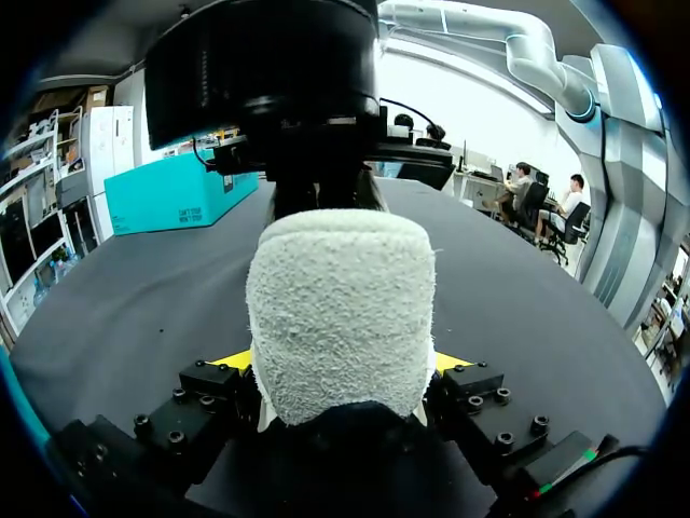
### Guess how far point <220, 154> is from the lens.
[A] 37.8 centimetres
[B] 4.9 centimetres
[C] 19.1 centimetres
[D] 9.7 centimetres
[D] 9.7 centimetres

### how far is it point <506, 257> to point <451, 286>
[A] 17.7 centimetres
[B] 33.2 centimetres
[A] 17.7 centimetres

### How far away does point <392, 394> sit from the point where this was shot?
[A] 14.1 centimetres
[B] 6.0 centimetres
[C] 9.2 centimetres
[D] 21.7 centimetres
[B] 6.0 centimetres

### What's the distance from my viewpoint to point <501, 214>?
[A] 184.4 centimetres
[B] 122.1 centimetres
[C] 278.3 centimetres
[C] 278.3 centimetres

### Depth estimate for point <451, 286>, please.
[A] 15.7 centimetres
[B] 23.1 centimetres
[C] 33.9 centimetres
[B] 23.1 centimetres

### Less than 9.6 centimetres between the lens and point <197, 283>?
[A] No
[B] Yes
[A] No

